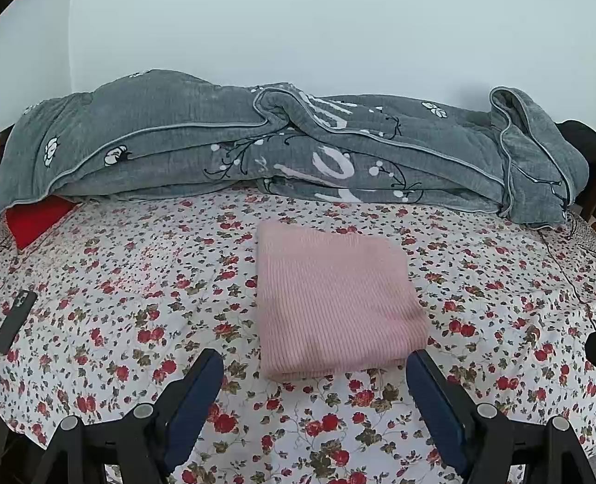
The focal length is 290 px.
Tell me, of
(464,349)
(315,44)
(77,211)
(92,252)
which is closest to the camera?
(464,349)

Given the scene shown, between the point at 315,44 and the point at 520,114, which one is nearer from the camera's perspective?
the point at 520,114

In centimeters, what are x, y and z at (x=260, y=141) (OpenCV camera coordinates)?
(-8.5, -22.5, 60.7)

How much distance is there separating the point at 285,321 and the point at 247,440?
137 millimetres

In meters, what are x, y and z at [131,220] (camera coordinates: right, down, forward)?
(-0.391, -0.063, 0.590)

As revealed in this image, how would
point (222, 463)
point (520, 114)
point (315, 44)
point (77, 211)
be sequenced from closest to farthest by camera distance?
point (222, 463), point (520, 114), point (77, 211), point (315, 44)

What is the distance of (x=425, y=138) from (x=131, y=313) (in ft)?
2.290

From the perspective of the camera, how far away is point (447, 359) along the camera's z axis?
11.60 inches

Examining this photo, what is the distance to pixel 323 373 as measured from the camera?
0.925 ft

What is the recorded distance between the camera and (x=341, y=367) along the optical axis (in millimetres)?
268

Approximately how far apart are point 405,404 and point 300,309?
162 mm

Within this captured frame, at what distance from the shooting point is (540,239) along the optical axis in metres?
0.554

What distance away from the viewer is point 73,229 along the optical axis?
1.904 feet

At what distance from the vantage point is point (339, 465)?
0.223 metres

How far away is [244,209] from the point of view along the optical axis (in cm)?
61.7

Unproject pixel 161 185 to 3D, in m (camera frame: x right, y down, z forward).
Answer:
(-0.340, -0.148, 0.646)

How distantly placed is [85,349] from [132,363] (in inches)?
3.78

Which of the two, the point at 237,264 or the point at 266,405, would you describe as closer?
the point at 266,405

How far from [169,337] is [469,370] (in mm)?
386

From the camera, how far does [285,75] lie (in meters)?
0.797

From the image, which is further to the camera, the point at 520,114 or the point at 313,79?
the point at 313,79

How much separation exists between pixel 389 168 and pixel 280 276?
39.7 centimetres

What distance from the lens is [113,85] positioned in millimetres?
598
